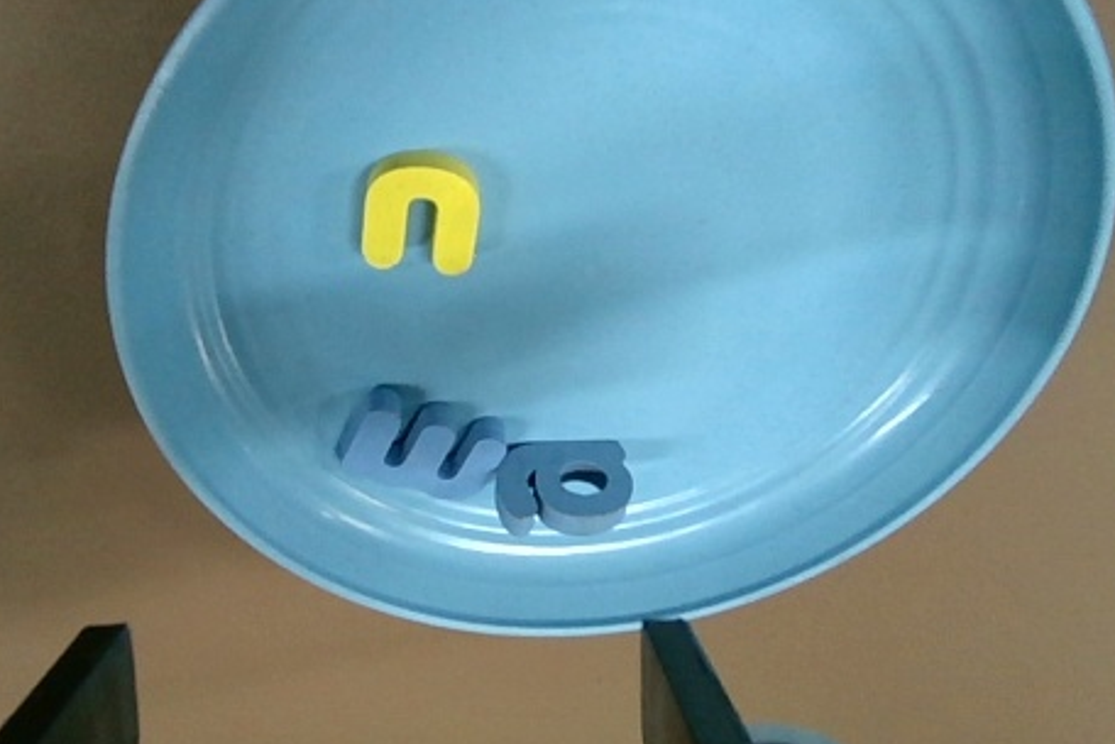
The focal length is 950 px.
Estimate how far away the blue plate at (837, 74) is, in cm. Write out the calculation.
Physical size ~ 18.8 cm
Edges: (126, 369), (1100, 44)
Size in the image = sqrt((1100 - 126)**2 + (369 - 44)**2) = 1027 px
Distance = focal length * physical size / size in the image = 950 * 18.8 / 1027 = 17.4 cm
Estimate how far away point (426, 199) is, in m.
0.193
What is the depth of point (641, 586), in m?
0.245
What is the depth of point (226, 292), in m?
0.200
